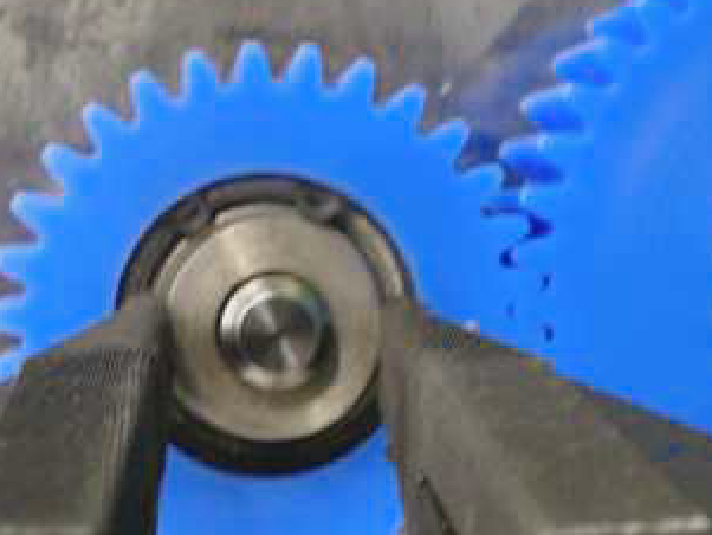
Q: Is it point (8, 368) or point (535, 410) that's farther from the camera?
(A) point (535, 410)
(B) point (8, 368)
A: (B) point (8, 368)
Q: Is it point (17, 126) or point (502, 275) that's farther from the camera?
(A) point (17, 126)
(B) point (502, 275)
A: (A) point (17, 126)
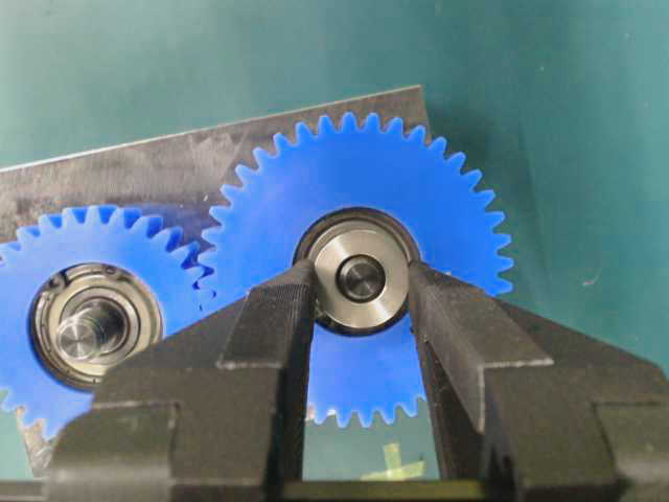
Q: Is it the dark shaft at (363, 280) or point (548, 278) that's farther from the camera?
(A) point (548, 278)
(B) the dark shaft at (363, 280)
A: (A) point (548, 278)
Q: Is it the silver washer at (331, 276) or point (238, 46) that's farther from the camera?
(A) point (238, 46)
(B) the silver washer at (331, 276)
A: (A) point (238, 46)
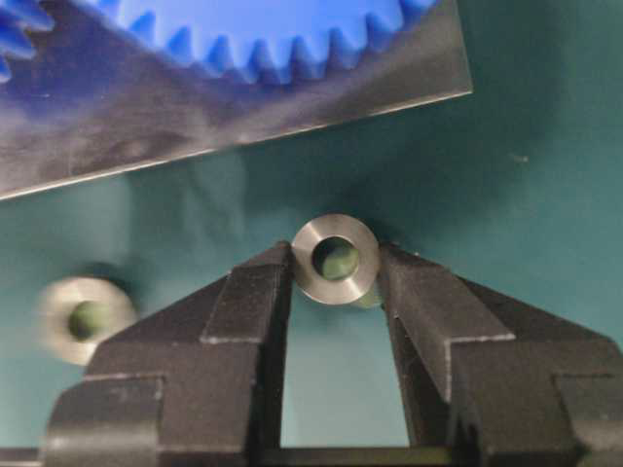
Q: Is it point (423, 323) or point (500, 43) that's farther from the camera?
(A) point (423, 323)
(B) point (500, 43)
A: (B) point (500, 43)
